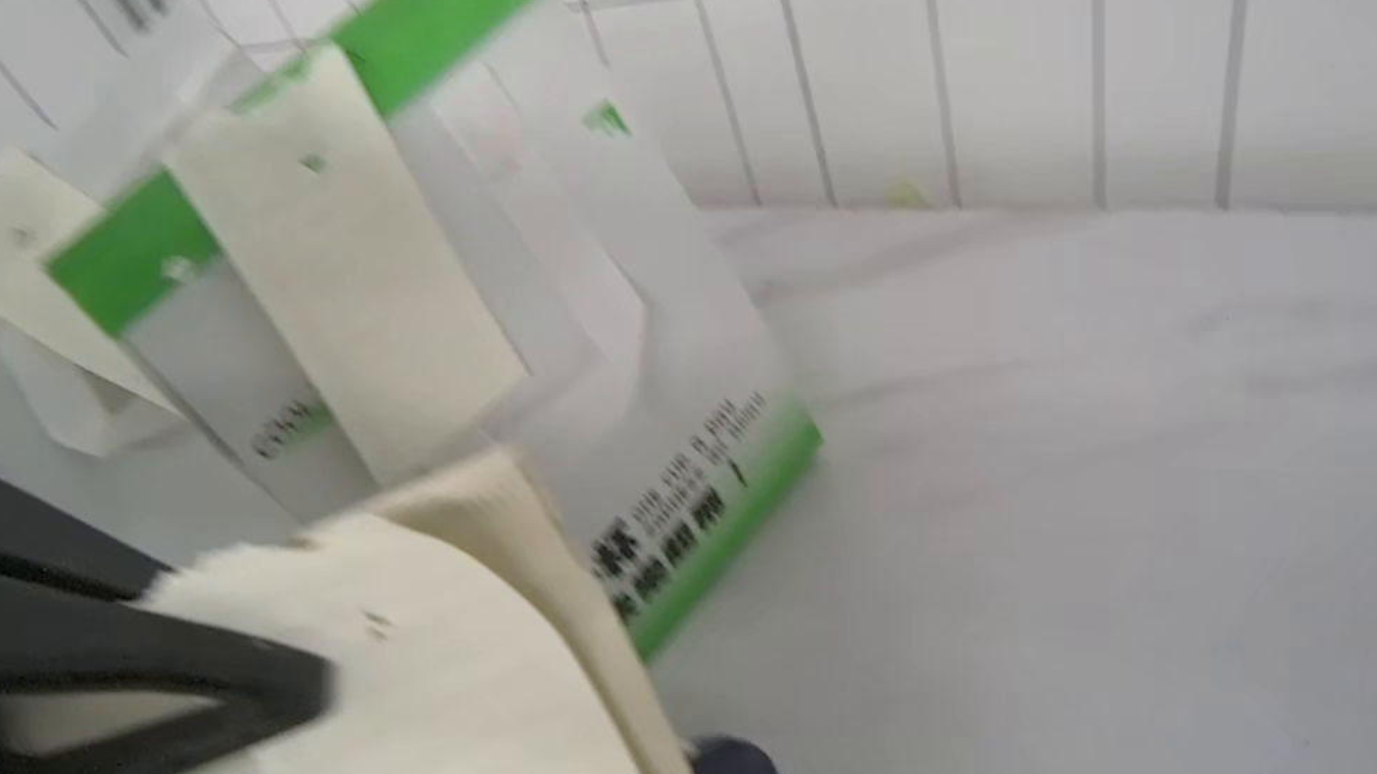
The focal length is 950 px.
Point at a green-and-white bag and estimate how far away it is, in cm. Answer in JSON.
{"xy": [409, 268], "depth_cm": 34.6}
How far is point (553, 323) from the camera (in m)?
0.373
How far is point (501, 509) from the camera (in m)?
0.179
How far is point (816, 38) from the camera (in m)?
0.531
